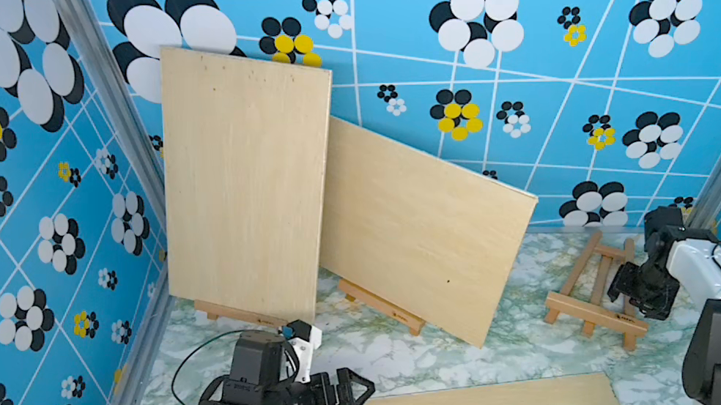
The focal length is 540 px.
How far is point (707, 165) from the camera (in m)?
1.143
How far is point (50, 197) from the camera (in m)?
0.875
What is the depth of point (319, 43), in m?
0.940
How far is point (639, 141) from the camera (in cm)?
109.5
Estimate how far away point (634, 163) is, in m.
1.136
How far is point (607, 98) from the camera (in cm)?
102.2
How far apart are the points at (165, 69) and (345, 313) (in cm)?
53.4
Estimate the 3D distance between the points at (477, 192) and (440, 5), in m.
0.322
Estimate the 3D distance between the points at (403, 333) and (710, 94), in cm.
73.3
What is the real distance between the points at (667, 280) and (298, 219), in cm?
62.7
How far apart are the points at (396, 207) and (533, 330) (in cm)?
37.1
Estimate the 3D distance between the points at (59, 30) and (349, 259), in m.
0.597
